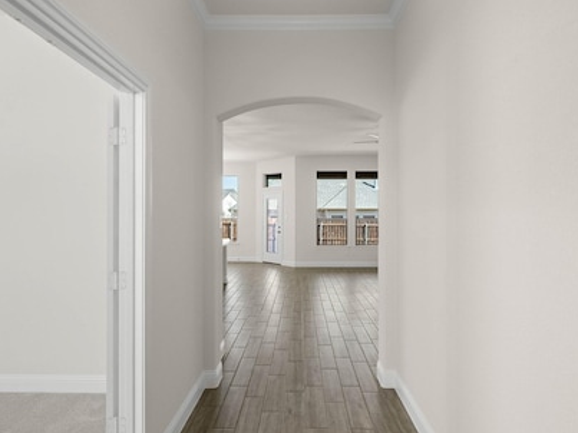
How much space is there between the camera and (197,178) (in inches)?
125

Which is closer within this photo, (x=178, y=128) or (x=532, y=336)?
(x=532, y=336)

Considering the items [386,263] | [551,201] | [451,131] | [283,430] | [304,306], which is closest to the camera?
[551,201]

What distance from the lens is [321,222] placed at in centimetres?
1101

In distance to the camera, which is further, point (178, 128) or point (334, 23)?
point (334, 23)

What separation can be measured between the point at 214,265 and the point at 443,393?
6.49 feet

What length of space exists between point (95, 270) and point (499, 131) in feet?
9.99

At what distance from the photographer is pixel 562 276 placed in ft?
3.98

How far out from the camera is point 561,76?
3.97 feet

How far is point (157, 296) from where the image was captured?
228 cm

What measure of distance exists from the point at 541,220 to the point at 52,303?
11.2ft

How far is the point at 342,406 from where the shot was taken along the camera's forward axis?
9.83ft

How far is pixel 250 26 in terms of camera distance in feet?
11.1

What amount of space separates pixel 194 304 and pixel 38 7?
88.6 inches

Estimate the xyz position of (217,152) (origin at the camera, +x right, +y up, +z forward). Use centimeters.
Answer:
(-61, 55, 348)

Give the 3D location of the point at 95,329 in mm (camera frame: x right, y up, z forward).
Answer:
(-1556, -906, 3293)

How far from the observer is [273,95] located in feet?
11.1

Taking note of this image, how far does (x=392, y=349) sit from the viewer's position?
3.31 m

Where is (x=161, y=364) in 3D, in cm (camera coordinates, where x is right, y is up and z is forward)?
(-74, -86, 236)

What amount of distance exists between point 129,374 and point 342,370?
84.4 inches

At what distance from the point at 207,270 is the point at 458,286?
206 cm

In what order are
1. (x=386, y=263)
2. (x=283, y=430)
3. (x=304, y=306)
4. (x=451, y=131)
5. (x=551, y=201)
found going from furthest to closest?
(x=304, y=306) → (x=386, y=263) → (x=283, y=430) → (x=451, y=131) → (x=551, y=201)

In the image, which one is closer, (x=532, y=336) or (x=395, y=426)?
(x=532, y=336)
